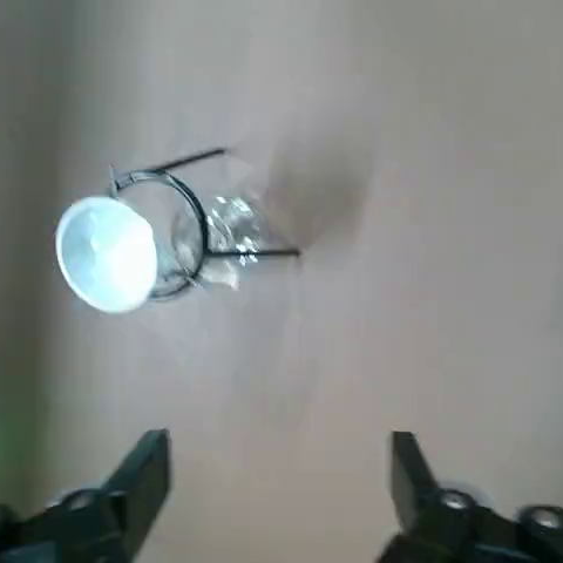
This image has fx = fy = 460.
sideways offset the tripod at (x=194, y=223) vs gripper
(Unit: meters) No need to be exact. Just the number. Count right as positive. -0.10
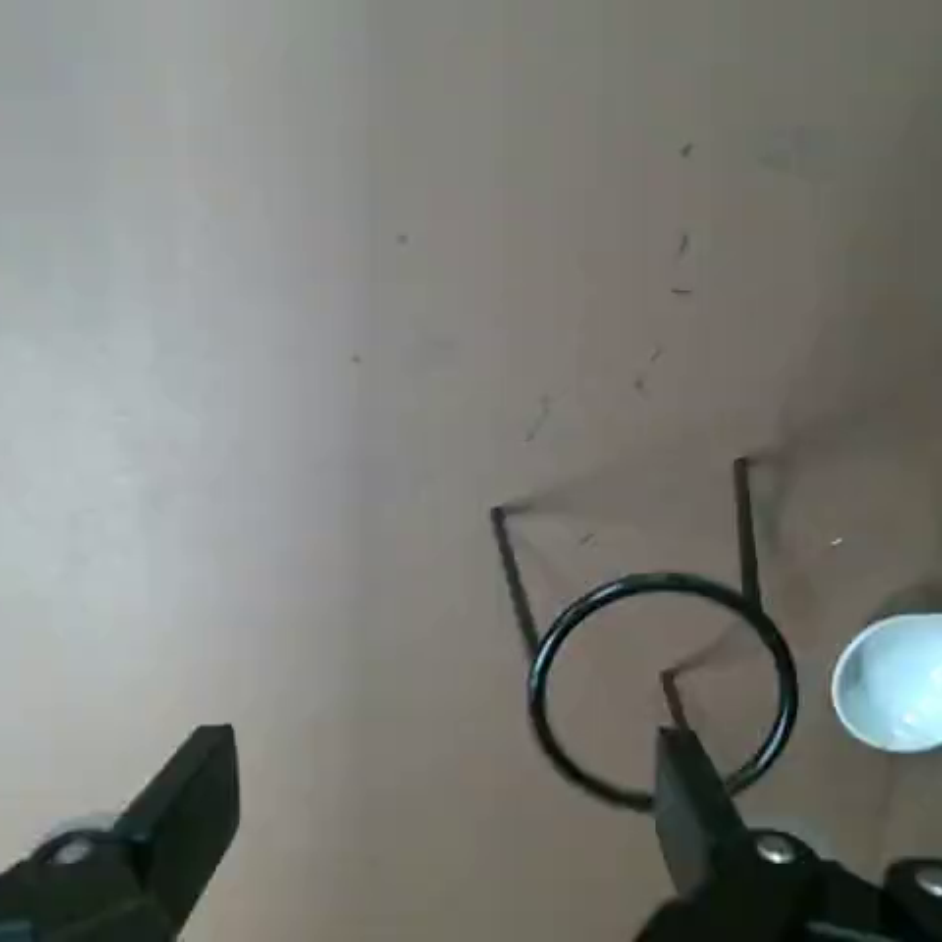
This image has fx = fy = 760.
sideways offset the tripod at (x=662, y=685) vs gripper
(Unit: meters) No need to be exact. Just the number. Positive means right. 0.09
